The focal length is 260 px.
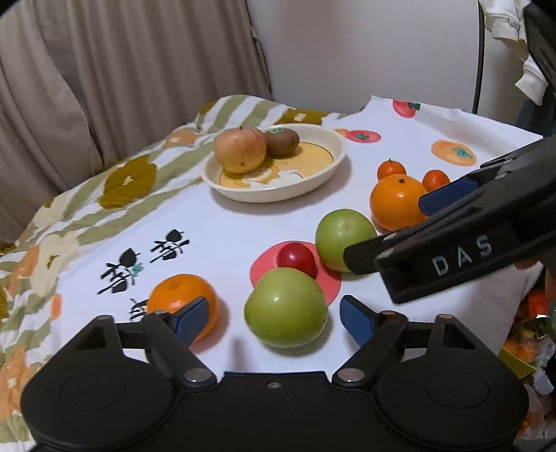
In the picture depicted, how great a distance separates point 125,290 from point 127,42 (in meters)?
1.30

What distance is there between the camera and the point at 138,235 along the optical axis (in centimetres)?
31.9

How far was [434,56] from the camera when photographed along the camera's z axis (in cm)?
58.9

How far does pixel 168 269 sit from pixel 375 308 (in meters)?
0.21

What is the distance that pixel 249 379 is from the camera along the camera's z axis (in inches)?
2.42

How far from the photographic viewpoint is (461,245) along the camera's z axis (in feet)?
0.21

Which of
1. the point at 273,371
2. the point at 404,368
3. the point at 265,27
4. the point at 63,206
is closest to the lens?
the point at 404,368

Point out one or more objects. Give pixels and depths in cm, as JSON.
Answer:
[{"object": "green apple", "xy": [287, 308], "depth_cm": 14.3}, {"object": "orange", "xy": [181, 296], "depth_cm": 17.9}]

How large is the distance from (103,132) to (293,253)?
1.24m

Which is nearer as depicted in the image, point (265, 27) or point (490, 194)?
point (490, 194)

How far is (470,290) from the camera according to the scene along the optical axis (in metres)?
0.18

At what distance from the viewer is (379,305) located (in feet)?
0.62

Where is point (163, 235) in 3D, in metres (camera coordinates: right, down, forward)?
(-0.139, -0.008, 0.307)

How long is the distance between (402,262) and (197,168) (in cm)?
81.2

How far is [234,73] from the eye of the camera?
1273 mm

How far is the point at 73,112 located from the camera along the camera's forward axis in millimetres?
747

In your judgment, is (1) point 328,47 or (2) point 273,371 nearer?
(2) point 273,371

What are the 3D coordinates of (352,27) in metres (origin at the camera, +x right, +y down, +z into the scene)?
(0.316, -0.866, 0.748)
